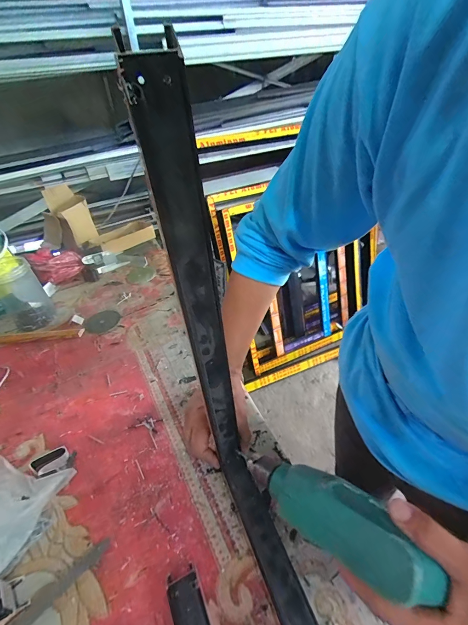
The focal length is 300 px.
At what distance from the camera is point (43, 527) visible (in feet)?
1.368

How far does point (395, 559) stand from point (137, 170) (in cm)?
140.0

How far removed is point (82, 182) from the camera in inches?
50.33

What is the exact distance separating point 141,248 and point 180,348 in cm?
53.0

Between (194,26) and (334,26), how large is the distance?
30.79 inches

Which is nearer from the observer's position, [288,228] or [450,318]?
[450,318]

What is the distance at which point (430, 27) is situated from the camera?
173mm

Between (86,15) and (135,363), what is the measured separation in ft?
3.906

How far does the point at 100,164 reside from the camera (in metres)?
1.242

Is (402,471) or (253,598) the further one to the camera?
(402,471)

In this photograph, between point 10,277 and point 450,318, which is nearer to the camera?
point 450,318

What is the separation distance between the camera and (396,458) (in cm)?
40.7

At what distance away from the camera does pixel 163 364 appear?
637 millimetres

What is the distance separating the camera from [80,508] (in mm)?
436

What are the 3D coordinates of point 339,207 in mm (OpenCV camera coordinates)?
(113, -112, 321)

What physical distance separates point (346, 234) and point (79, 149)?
146.9cm

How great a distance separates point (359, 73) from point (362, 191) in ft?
0.295

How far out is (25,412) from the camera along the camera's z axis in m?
0.573

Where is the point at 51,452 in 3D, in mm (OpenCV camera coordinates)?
(-300, 230, 493)

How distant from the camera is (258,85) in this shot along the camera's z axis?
152.3 cm

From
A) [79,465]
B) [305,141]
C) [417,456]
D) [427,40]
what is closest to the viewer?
[427,40]

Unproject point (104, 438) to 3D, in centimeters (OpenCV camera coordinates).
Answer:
(-22.4, 21.8, 52.0)

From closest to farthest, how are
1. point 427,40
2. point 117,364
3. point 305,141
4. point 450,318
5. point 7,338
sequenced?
point 427,40, point 450,318, point 305,141, point 117,364, point 7,338
